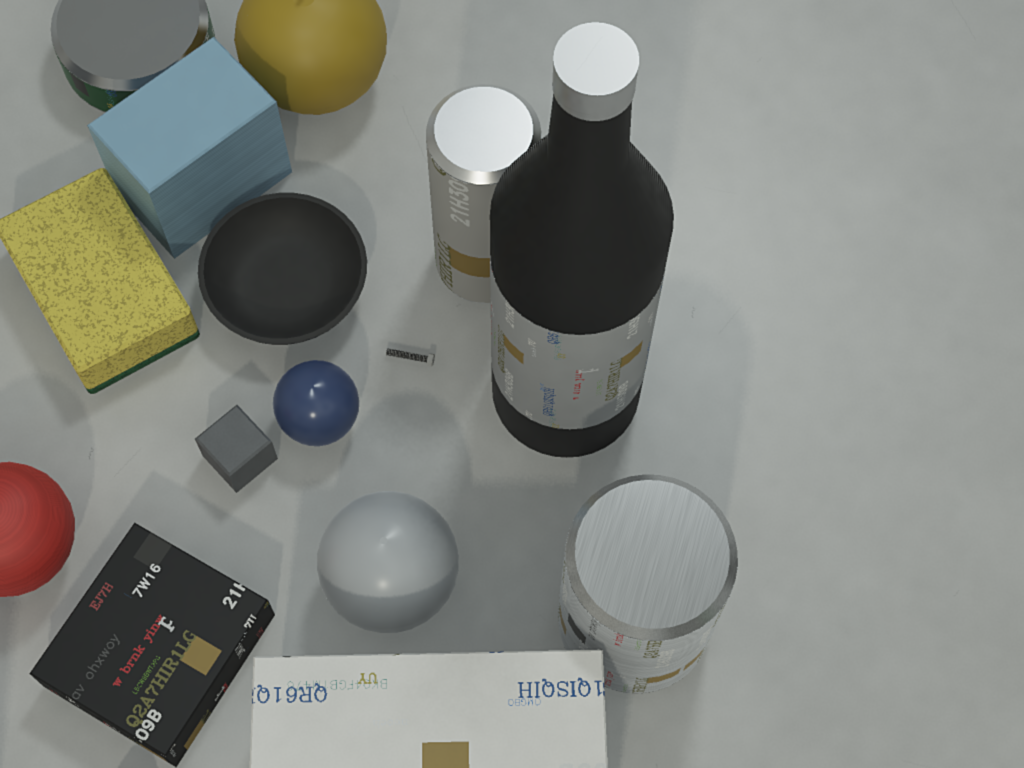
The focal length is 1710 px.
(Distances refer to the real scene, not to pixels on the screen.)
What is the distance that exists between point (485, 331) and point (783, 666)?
22.8 centimetres

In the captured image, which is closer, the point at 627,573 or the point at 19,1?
the point at 627,573

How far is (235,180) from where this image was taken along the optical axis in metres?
0.89

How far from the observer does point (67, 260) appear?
86.6cm

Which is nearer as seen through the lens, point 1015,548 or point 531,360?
point 531,360

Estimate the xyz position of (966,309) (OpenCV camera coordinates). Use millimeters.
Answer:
(238, -39, 894)

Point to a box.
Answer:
(154, 644)

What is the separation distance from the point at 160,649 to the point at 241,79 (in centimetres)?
28.6

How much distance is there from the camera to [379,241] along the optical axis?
908 millimetres

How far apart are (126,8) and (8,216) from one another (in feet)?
0.44

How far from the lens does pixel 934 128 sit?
93.7 cm

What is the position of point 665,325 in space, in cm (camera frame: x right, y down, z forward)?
(8.0, -3.0, 89.0)

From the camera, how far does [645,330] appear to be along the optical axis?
756 millimetres

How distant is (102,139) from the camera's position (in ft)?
2.78

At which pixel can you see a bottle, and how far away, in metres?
(578, 258), 0.675 metres

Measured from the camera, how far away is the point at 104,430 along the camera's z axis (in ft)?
2.84

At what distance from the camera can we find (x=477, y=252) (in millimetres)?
836

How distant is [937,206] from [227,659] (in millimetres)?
442

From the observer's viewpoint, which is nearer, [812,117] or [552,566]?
[552,566]
